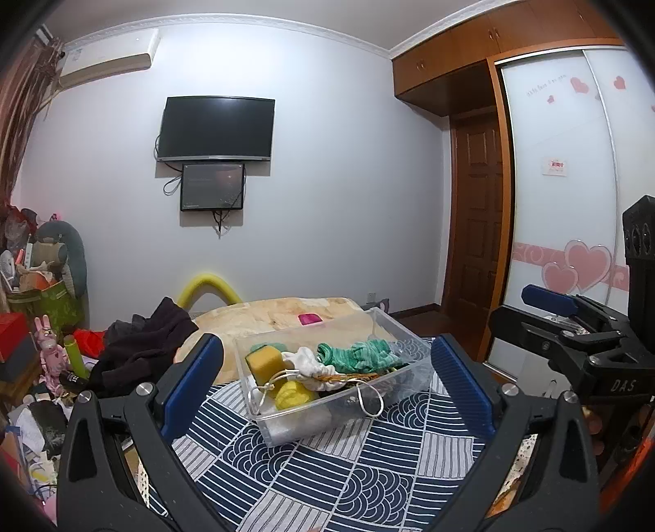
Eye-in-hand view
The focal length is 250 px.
Operator: Tell me the distance between the smaller dark screen at pixel column 213, row 186 and the yellow foam arch at pixel column 208, row 286.
Robot: Somewhere around 0.63 m.
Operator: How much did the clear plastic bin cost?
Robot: Can't tell from the photo.
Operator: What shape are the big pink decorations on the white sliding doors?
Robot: Heart-shaped.
Operator: Is the surface at column 451, row 458 or is the yellow foam arch at pixel column 208, row 286 the farther one from the camera?
Robot: The yellow foam arch at pixel column 208, row 286 is farther.
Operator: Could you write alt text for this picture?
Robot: A robot gripper's view of a cluttered bedroom with a clear plastic bin of small items on a patterned cloth.
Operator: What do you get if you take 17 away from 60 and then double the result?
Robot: You get 86, since 60 minus 17 is 43 and twice 43 is 86.
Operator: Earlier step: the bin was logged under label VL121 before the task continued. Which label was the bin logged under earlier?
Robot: The bin was logged under label VL121.
